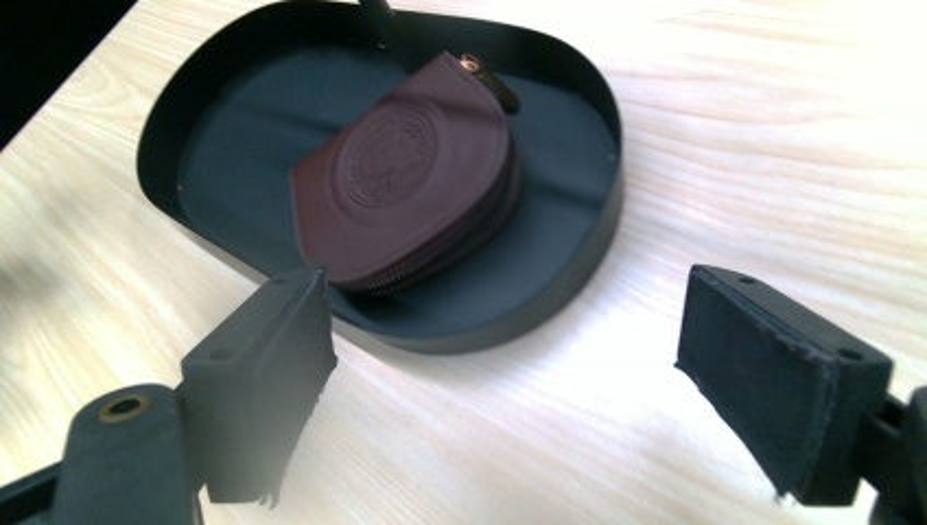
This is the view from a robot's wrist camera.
How wide is the brown pouch where the fingers would close on it? [millimetres] A rough figure will do. Return JSON.
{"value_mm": 100}
How far does the black tray lie from the point of view of this shot? [millimetres] A rough figure will do. Return JSON.
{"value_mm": 313}
